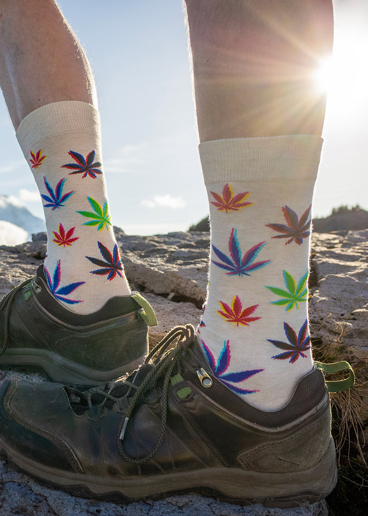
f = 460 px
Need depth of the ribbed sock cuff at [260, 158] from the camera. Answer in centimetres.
Approx. 36.1 cm.
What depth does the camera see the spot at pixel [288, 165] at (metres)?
Approx. 0.362 m.
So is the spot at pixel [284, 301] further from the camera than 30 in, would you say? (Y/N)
N.
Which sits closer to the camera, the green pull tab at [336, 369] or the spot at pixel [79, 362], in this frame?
The green pull tab at [336, 369].
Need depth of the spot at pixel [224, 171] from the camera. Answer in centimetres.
Approx. 37.3 cm.
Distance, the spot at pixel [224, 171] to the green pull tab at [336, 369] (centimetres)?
Approx. 21.9 cm.
